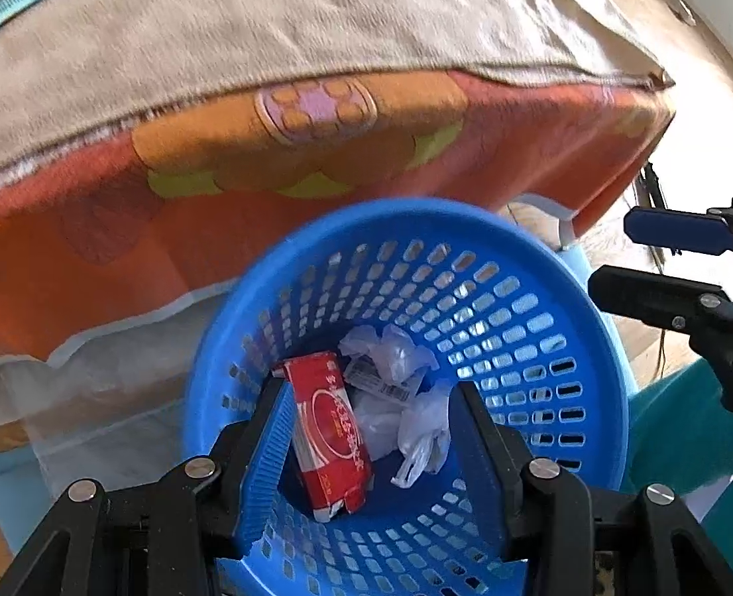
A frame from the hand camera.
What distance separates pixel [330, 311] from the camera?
0.343 meters.
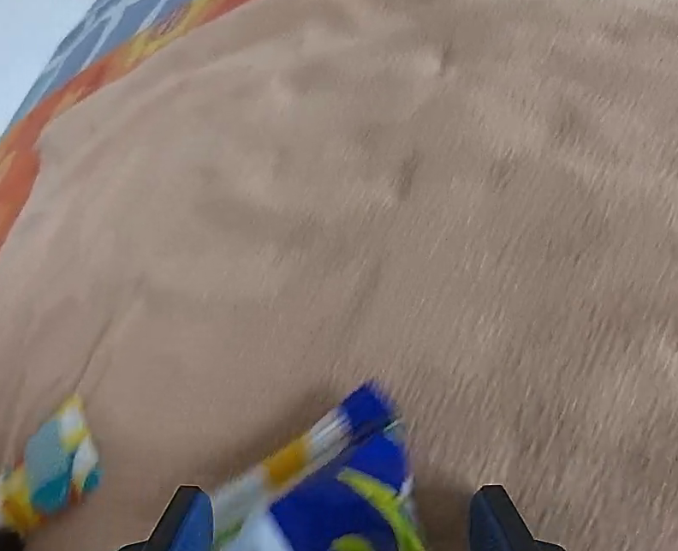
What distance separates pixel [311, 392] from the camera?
0.151 meters.
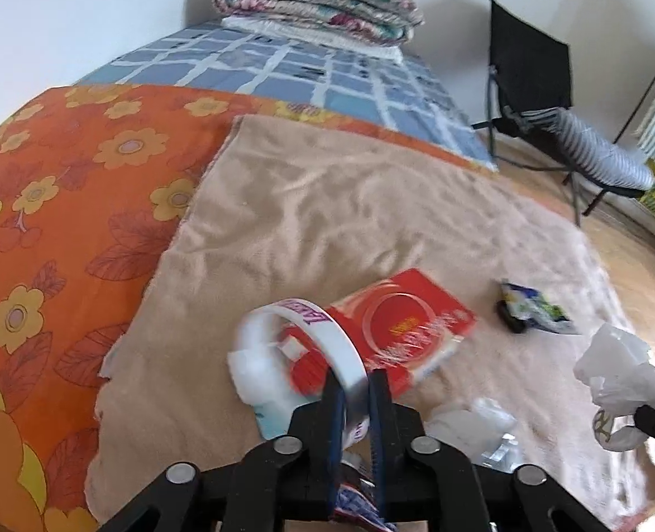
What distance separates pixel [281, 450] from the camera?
0.073 meters.
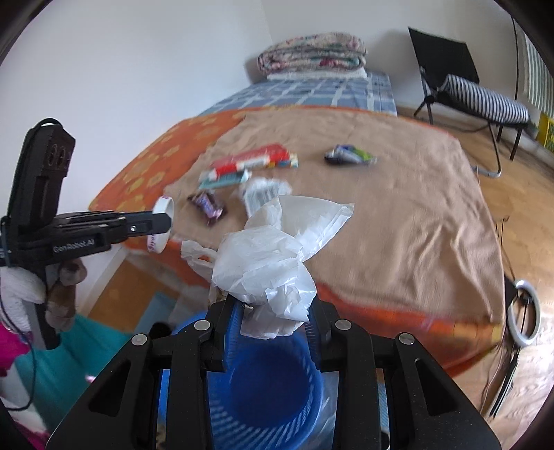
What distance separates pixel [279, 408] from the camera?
0.343 meters.
